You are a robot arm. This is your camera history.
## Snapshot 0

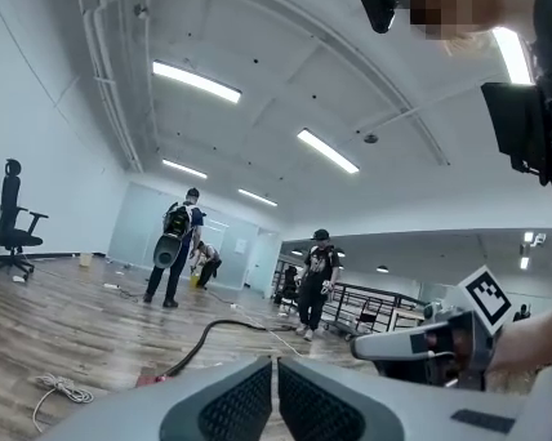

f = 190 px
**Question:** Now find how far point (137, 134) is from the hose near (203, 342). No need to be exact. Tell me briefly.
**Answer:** Straight-line distance, the hose near (203, 342) to point (137, 134): 5.5 m.

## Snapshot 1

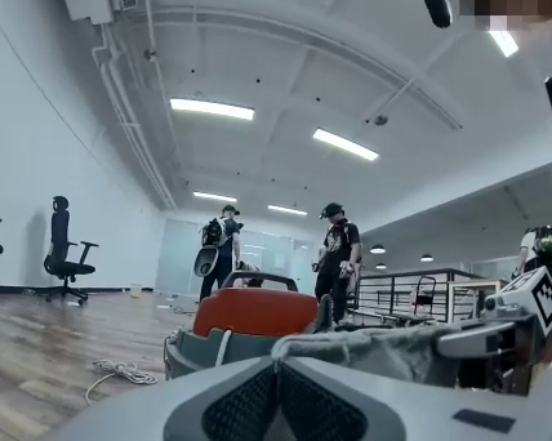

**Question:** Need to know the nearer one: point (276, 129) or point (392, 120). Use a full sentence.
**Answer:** From the camera's viewpoint, the closer of point (276, 129) and point (392, 120) is point (392, 120).

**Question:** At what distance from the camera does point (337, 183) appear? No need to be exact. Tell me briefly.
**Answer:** The scene depth at point (337, 183) is 6.0 m.

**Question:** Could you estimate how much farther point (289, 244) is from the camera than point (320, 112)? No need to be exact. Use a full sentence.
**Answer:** The distance from the camera to point (289, 244) exceeds that to point (320, 112) by 3.1 m.

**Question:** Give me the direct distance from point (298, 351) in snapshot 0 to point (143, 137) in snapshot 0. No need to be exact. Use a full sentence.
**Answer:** distance from point (298, 351) in snapshot 0 to point (143, 137) in snapshot 0 is roughly 6.5 m

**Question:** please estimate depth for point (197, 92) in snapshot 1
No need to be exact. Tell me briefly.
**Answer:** Point (197, 92) in snapshot 1 is at a depth of 3.4 m.

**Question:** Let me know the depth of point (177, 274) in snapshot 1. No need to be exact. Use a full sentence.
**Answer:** Looking through the camera, point (177, 274) in snapshot 1 is about 5.8 m away.

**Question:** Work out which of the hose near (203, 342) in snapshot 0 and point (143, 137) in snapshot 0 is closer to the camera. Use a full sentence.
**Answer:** Of the hose near (203, 342) in snapshot 0 and point (143, 137) in snapshot 0, the lower depth value goes to the hose near (203, 342) in snapshot 0.

